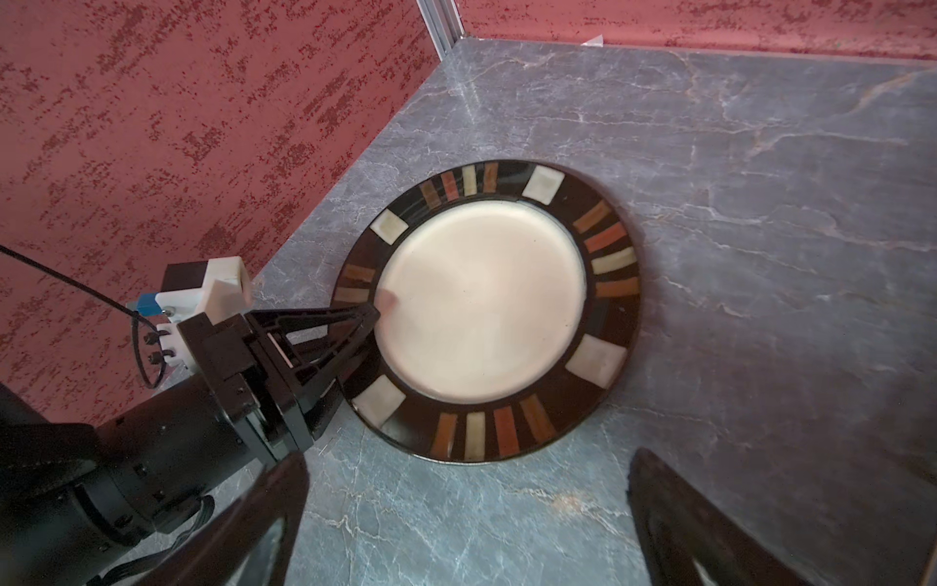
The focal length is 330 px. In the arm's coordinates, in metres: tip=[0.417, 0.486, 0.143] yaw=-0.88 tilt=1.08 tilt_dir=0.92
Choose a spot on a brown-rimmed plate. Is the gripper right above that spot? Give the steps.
Brown-rimmed plate: pixel (481, 299)
Spot straight below the gripper: (543, 494)
Gap right in the picture ~ -0.027 m
Gap up in the picture ~ 0.115 m
Picture right, in the arm's axes = (cos(yaw), sin(yaw)) = (cos(-0.88), sin(-0.88)) = (0.637, -0.771)
Picture up, in the arm's axes = (-sin(yaw), cos(yaw)) = (0.771, 0.637)
Move = gap right * picture right + gap up * picture up = -0.027 * (0.637, -0.771) + 0.115 * (0.771, 0.637) = (0.071, 0.094) m
New position = tip + move = (0.417, 0.486) + (0.071, 0.094) = (0.488, 0.580) m
Distance to move = sqrt(0.071**2 + 0.094**2) = 0.118 m
Lined up (within 0.02 m)? 0.118 >= 0.02, so no
